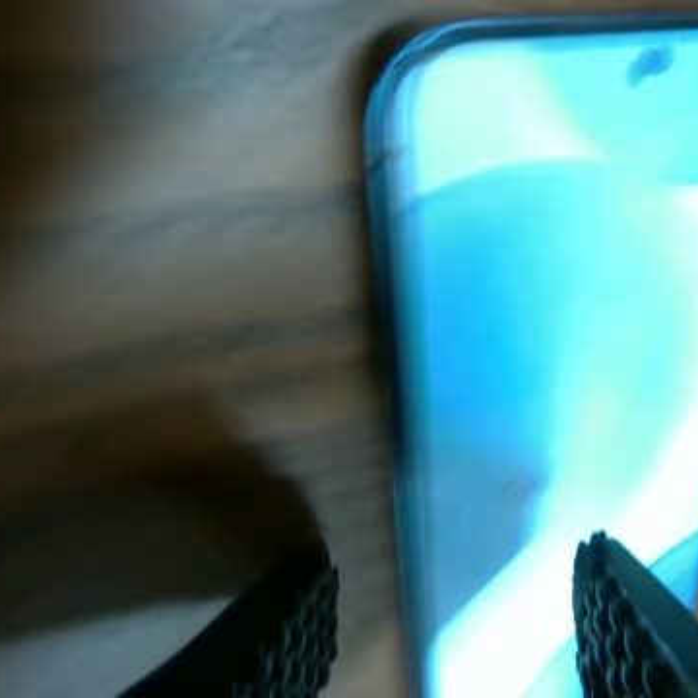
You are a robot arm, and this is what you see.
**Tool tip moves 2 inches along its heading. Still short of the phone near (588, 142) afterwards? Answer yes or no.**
no

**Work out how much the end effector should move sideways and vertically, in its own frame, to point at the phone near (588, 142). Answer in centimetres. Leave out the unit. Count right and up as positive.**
2.1, 6.0

